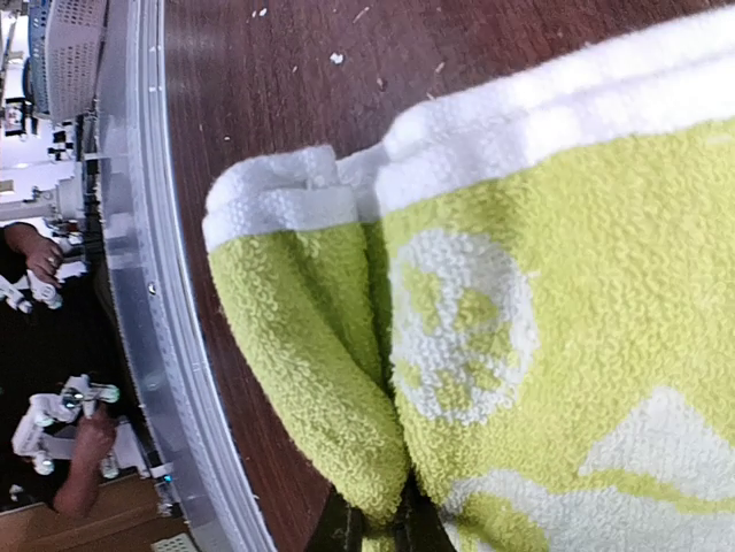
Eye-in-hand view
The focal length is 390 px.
* **fingertips to the towel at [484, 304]:** 6.3 centimetres
